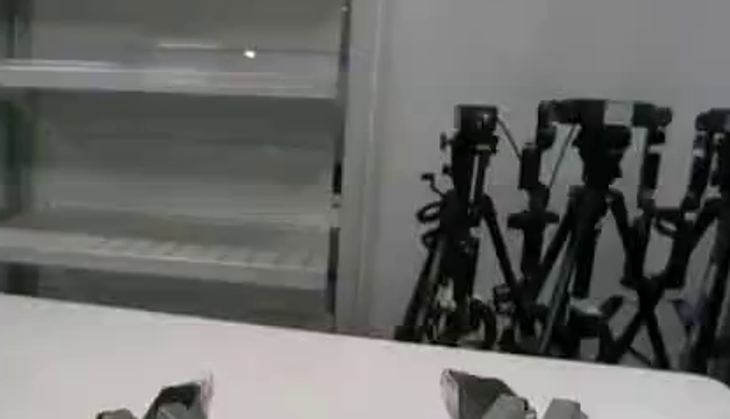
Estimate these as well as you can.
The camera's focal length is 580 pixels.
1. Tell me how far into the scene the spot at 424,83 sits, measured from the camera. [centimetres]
161.0
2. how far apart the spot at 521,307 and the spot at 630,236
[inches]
11.4
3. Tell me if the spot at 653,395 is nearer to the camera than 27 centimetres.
No
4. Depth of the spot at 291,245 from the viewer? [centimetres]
135.7
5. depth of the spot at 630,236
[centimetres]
129.0
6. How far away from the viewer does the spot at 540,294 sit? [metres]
1.253
